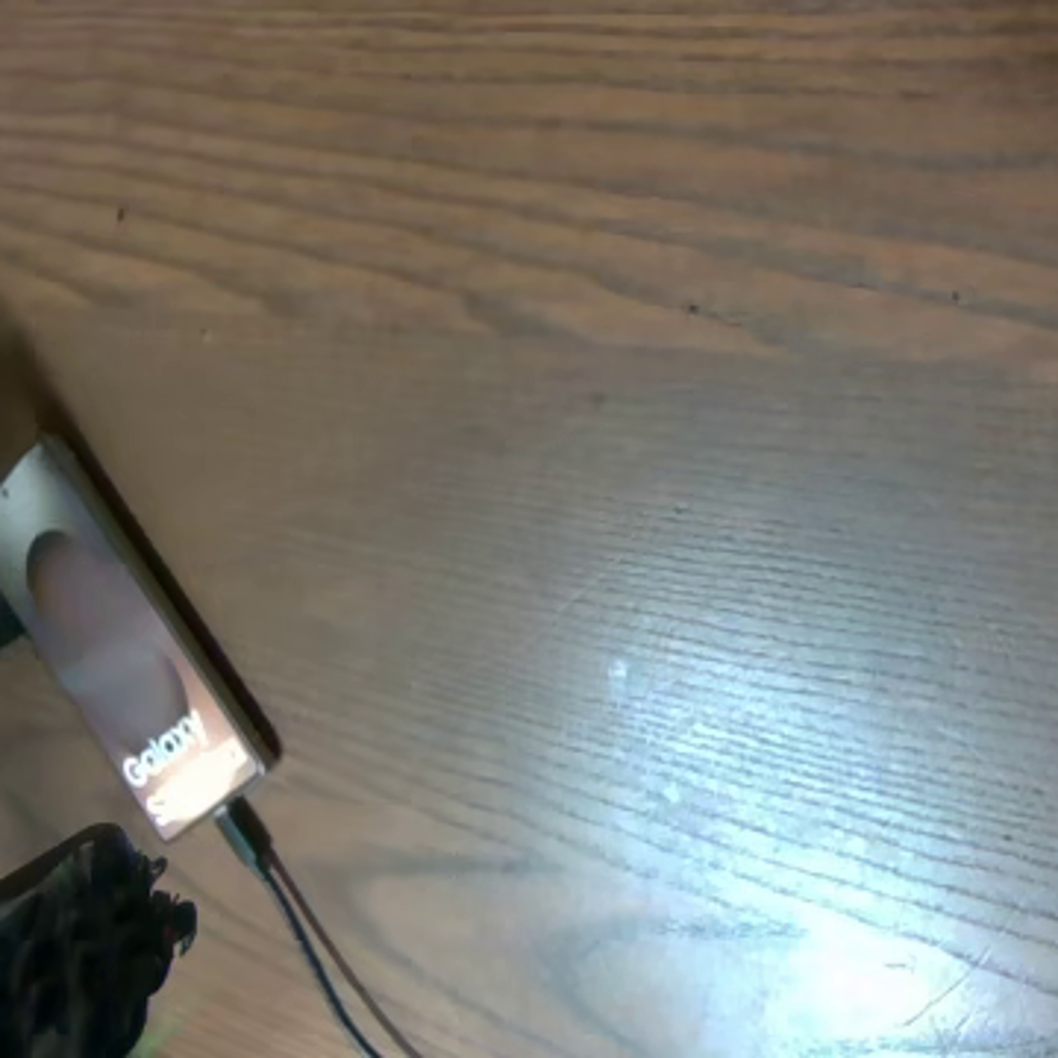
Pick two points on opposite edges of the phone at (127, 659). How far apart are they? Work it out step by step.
Physical size ≈ 15.7 cm
Edges: (4, 483), (225, 799)
Size in the image = √((225 - 4)² + (799 - 483)²) = 386 px
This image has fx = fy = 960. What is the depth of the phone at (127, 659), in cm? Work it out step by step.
Distance from the camera = focal length × physical size / size in the image = 960 × 15.7 / 386 = 39.0 cm
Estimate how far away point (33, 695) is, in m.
0.42
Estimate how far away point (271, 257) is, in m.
0.33
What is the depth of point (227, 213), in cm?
33.5
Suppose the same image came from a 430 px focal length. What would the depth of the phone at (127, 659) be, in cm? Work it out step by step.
Distance from the camera = focal length × physical size / size in the image = 430 × 15.7 / 386 = 17.5 cm
